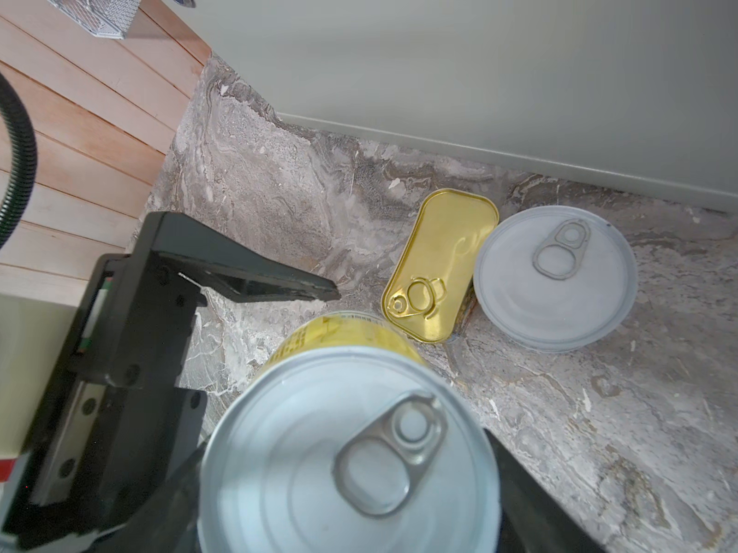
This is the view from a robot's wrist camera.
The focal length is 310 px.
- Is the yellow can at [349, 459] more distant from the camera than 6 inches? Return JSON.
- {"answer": false}
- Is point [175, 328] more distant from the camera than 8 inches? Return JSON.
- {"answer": false}
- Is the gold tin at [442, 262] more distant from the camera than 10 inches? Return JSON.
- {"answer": false}
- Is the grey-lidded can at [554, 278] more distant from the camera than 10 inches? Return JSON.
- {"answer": false}
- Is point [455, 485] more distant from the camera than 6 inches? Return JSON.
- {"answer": false}
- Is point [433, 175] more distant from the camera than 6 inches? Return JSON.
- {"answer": true}
